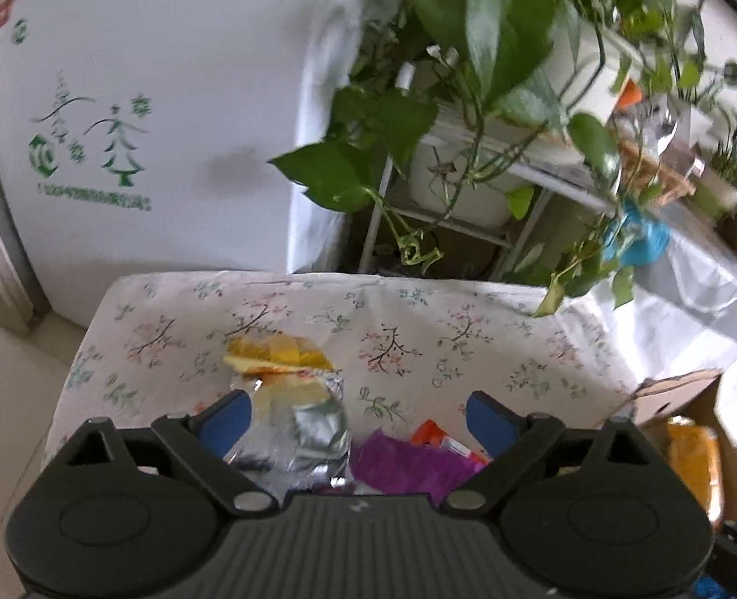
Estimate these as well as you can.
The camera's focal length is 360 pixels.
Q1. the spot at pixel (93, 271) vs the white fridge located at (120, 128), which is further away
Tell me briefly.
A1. The spot at pixel (93, 271), it's more distant.

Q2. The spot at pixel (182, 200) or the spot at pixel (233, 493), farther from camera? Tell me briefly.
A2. My answer is the spot at pixel (182, 200).

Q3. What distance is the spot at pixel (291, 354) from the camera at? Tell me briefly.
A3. 22.5 cm from the camera.

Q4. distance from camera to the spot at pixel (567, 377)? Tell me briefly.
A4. 31.9 cm.

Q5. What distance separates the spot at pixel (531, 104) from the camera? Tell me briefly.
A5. Estimated at 18.8 cm.

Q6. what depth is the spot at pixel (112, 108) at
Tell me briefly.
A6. The depth is 23.4 cm.

